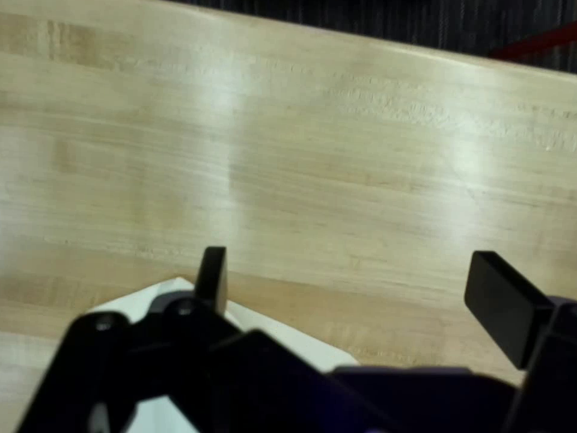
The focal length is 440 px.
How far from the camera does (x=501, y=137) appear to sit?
0.32 metres

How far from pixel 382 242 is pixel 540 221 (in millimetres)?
116

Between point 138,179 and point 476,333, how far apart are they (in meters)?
0.28

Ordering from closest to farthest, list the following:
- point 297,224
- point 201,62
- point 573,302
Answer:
point 573,302 → point 201,62 → point 297,224

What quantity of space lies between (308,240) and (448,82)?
0.15 meters

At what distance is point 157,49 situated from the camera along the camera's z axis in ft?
0.98

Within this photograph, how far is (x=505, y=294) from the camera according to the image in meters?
0.14

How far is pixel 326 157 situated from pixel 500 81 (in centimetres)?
13.1

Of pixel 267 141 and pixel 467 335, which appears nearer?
pixel 267 141

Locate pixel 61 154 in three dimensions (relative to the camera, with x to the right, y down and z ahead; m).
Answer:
(-0.164, -0.045, 0.310)

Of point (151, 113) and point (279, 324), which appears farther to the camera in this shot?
point (279, 324)

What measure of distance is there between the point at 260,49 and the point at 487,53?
1.20 metres

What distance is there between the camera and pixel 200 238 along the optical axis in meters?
0.33

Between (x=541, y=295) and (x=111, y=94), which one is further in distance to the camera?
(x=111, y=94)

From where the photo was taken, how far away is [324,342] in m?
0.34

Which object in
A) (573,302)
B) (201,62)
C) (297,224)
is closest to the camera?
(573,302)

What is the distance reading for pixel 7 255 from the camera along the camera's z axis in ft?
1.06

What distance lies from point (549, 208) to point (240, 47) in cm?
25.1

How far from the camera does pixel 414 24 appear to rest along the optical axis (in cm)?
126.6

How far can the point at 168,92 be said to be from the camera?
0.30 m

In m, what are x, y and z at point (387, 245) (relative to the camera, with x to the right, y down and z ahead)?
(0.073, 0.022, 0.332)

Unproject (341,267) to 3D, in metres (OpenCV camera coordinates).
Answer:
(0.040, 0.039, 0.334)

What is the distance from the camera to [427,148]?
0.32 m
